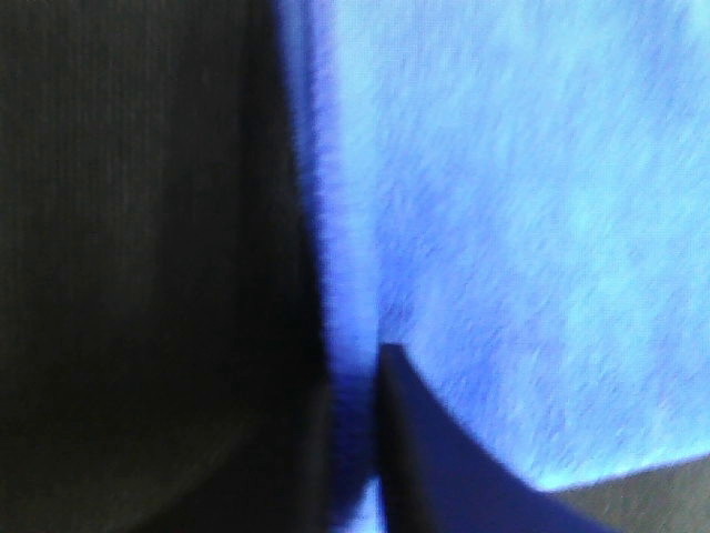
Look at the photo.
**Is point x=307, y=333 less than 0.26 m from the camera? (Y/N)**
Y

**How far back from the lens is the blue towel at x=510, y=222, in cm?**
13 cm

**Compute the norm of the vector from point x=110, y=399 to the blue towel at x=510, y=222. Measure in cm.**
9 cm

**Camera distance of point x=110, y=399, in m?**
0.10 m

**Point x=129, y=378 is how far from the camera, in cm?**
10 cm

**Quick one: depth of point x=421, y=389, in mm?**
97 mm

